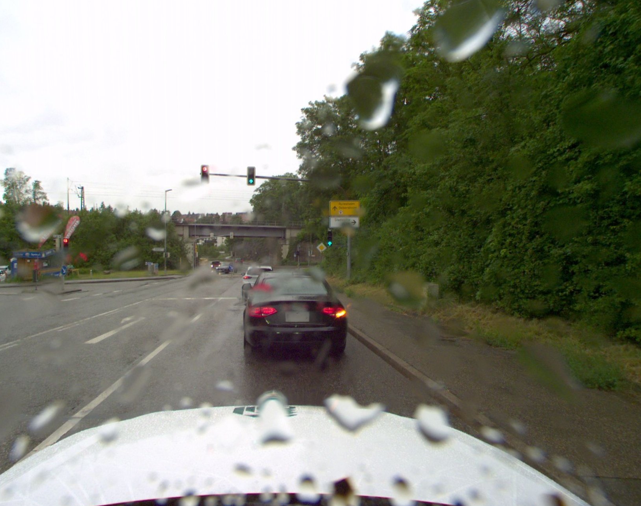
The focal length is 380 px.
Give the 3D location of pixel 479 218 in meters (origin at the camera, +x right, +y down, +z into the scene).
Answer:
(3.78, -0.84, 10.18)

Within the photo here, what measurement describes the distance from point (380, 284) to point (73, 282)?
84.3 feet

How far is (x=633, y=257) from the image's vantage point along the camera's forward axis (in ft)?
19.5

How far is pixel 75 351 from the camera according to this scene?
614 centimetres

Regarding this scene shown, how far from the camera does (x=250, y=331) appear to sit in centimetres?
582

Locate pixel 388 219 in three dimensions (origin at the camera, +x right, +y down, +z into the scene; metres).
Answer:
(3.31, -1.69, 20.78)

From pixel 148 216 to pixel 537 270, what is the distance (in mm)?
63796

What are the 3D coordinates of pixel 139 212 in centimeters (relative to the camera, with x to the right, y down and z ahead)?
(-3383, -743, 6647)

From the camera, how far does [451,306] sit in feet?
35.3

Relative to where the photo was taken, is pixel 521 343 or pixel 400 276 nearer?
pixel 521 343

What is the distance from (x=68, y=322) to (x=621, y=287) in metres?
11.6

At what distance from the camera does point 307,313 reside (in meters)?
5.89

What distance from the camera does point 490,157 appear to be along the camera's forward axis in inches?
375

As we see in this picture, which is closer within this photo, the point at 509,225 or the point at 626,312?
the point at 626,312

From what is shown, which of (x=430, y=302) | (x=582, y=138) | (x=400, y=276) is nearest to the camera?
(x=582, y=138)

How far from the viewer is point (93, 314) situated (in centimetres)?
1097

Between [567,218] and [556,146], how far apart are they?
131 cm

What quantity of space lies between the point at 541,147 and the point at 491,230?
6.20 feet

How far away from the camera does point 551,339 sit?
6352 mm

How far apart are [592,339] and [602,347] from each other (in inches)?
16.8

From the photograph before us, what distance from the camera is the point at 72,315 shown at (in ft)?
35.4

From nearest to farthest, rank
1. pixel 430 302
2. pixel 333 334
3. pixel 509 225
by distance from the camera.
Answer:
pixel 333 334 < pixel 509 225 < pixel 430 302

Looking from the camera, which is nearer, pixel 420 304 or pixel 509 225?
pixel 509 225
